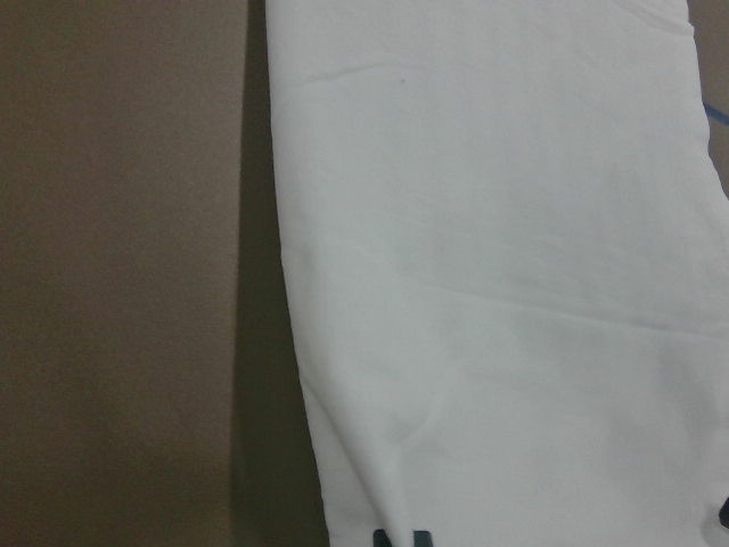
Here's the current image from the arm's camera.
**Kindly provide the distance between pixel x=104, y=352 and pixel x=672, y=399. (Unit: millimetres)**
275 millimeters

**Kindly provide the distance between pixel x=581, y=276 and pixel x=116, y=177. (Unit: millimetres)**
213 millimeters

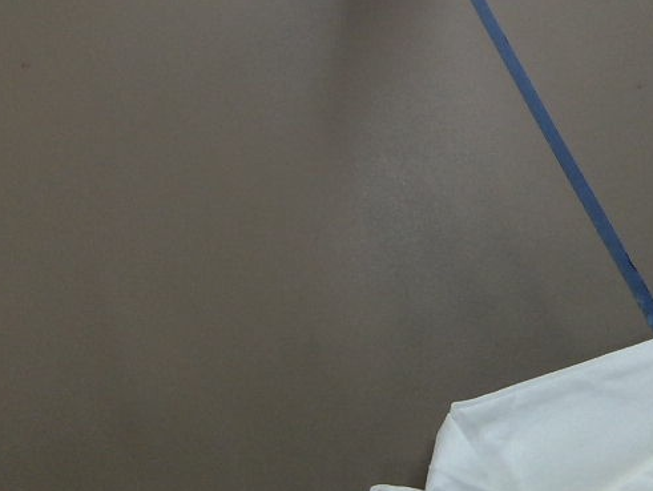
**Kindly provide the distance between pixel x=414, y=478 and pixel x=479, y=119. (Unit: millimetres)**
204 millimeters

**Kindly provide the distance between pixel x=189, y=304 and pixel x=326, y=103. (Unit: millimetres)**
140 millimeters

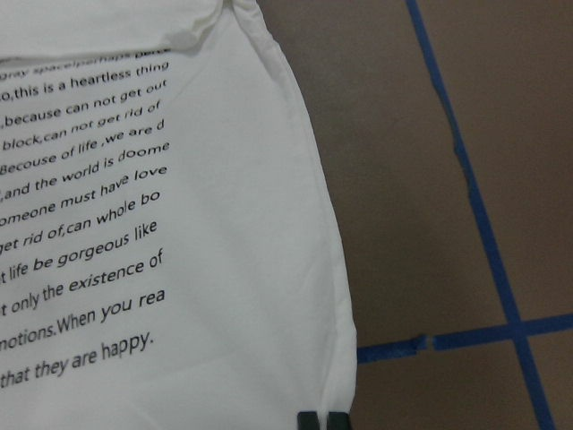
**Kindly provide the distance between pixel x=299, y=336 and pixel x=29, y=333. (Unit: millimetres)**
168 millimeters

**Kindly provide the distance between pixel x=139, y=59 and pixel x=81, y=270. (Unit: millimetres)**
166 millimeters

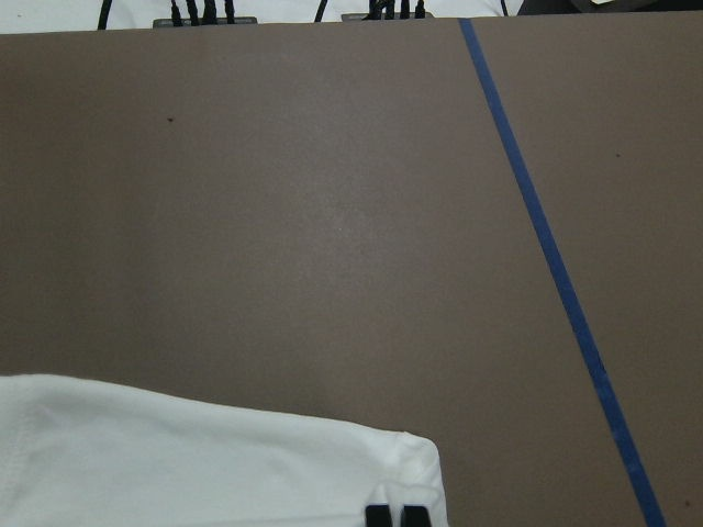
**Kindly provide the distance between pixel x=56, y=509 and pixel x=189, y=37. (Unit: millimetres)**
287 millimeters

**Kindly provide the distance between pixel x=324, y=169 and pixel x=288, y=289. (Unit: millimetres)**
82 millimeters

